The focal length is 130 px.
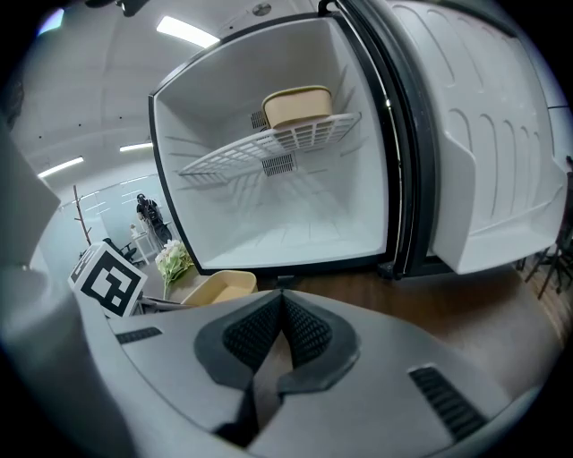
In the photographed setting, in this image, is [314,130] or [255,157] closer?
[314,130]

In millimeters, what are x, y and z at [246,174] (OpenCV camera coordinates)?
(-121, -156, 401)

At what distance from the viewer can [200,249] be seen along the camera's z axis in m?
0.281

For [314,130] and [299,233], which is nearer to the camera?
[314,130]

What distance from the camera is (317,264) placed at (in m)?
0.226

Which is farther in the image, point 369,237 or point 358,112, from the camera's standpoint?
point 369,237

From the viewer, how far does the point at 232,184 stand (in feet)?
1.372

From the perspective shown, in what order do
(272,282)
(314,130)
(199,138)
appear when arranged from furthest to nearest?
(199,138) > (272,282) > (314,130)

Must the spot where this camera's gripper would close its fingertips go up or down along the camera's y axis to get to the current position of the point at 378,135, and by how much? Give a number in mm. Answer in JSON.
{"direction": "up", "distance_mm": 174}

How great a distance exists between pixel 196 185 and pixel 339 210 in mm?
388

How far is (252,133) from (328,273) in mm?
419

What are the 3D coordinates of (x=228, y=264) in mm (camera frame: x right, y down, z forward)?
(-120, 85, 269)

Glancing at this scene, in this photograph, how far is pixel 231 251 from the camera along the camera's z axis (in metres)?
0.314

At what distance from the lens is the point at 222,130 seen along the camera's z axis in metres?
0.358

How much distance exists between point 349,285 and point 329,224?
164 millimetres

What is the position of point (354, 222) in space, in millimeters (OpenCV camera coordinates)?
(168, -5, 304)

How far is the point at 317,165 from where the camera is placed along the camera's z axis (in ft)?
1.179

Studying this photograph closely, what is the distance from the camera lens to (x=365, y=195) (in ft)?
0.746

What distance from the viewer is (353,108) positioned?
0.169 m

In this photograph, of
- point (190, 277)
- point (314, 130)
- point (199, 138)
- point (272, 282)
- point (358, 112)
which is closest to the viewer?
point (358, 112)

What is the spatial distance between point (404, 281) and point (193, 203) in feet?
1.480

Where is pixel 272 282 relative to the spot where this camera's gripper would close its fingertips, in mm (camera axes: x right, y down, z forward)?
(-19, 65, 157)

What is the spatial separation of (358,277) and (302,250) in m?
0.119

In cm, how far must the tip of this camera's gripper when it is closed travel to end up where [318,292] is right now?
14.3

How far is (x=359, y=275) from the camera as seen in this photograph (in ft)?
0.737

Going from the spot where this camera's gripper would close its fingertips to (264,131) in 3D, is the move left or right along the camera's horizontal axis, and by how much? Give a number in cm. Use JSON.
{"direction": "left", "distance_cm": 2.6}

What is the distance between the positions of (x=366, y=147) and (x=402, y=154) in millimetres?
73
